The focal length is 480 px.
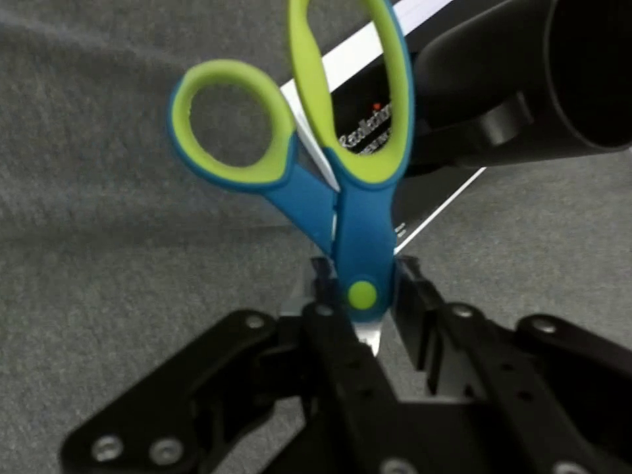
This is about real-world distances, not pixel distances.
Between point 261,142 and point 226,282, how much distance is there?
0.083m

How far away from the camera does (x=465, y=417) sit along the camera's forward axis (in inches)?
3.65

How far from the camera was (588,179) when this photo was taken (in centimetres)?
40.1

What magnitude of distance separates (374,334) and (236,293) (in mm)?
125

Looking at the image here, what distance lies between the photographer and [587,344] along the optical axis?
0.117 metres

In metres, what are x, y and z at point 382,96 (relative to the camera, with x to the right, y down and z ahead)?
(0.038, -0.082, 0.286)

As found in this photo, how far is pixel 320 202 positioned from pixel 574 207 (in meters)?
0.309

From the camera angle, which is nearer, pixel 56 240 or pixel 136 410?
pixel 136 410

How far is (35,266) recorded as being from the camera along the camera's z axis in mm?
228

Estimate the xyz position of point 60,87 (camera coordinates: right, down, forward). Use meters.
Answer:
(-0.126, -0.074, 0.230)

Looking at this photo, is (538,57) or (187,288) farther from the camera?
(187,288)

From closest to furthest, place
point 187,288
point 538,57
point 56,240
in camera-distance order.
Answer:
point 538,57 → point 56,240 → point 187,288

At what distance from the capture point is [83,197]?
0.236 m

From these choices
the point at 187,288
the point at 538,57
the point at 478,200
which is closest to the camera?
the point at 538,57

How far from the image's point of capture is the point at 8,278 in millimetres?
223

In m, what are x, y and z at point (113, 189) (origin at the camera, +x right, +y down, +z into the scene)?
(-0.105, -0.025, 0.243)

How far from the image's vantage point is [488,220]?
357 mm

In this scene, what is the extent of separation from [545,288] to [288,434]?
0.749ft

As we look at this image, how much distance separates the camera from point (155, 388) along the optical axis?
0.305 ft

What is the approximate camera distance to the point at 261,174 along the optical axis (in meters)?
0.158

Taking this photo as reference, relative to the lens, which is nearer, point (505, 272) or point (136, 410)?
point (136, 410)

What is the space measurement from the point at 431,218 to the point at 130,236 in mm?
190

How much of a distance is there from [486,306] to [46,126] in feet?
0.999
